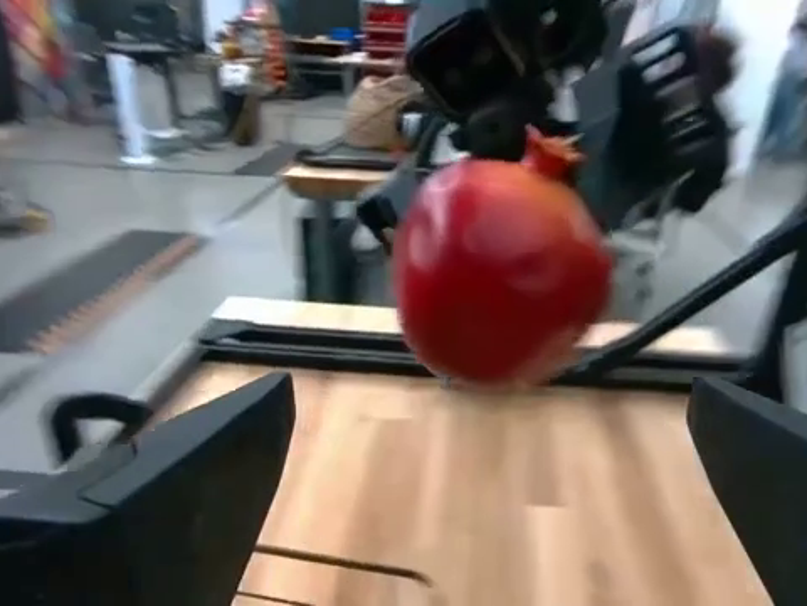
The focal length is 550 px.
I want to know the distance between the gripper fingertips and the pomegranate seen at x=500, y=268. ~6.6 cm.
